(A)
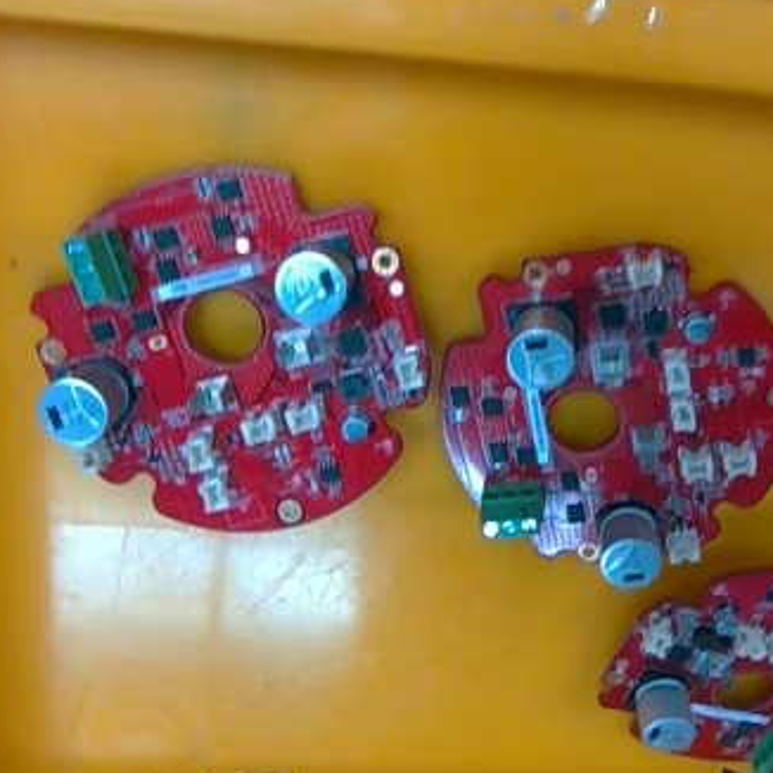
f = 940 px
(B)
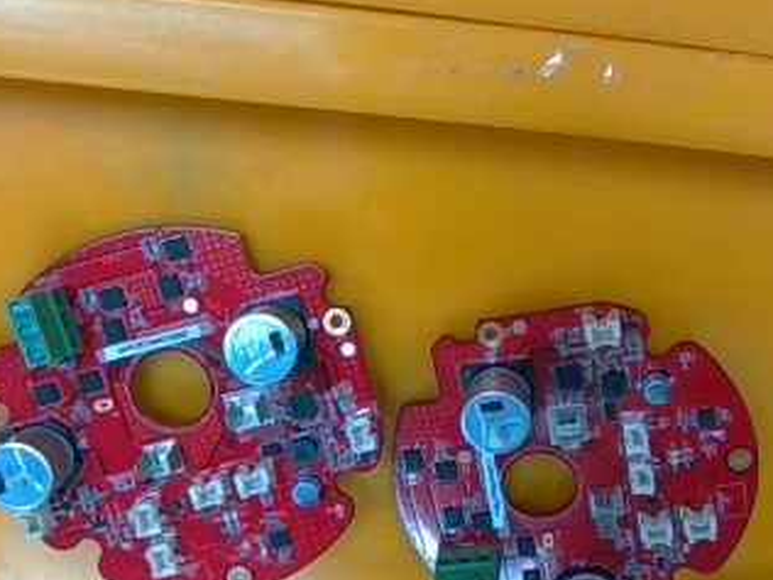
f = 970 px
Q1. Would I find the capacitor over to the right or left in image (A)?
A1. right

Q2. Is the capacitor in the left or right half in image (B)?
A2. left

